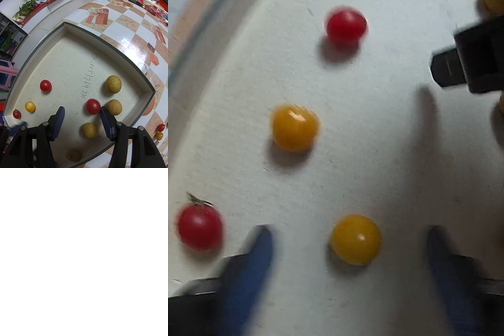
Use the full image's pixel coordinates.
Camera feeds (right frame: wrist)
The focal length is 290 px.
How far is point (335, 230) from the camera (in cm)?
11.8
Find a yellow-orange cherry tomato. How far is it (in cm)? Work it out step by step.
Pixel: (354, 239)
Opposite edges: (344, 263), (367, 217)
Apparent size = sqrt((367 - 344)**2 + (263 - 217)**2) = 51 px
Real size ~ 2.2 cm
Distance = focal length * real size / apparent size = 290 * 2.2 / 51 = 12.5 cm
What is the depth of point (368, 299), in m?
0.126
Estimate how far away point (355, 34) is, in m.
0.135
